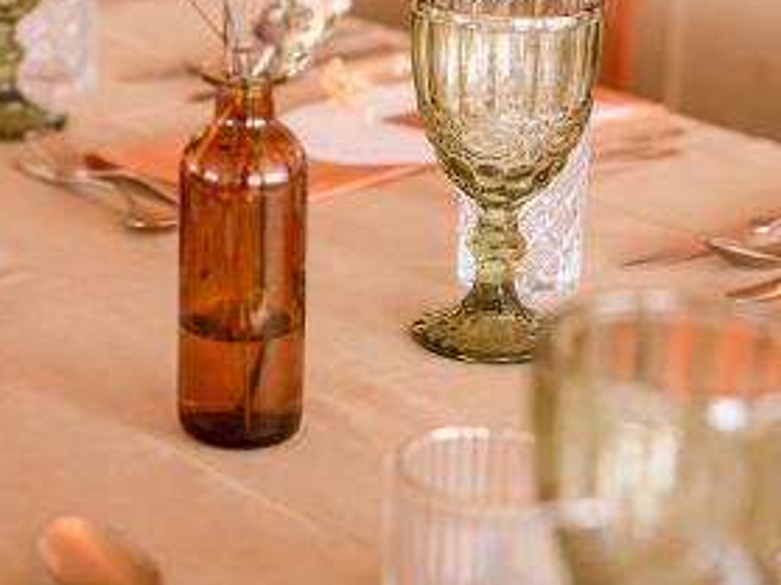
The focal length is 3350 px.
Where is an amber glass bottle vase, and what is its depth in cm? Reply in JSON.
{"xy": [242, 272], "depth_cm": 133.9}
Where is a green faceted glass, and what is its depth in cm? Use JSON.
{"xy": [502, 130], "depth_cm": 142.3}
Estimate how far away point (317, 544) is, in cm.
125.5
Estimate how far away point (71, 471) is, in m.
1.315
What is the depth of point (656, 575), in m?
1.028
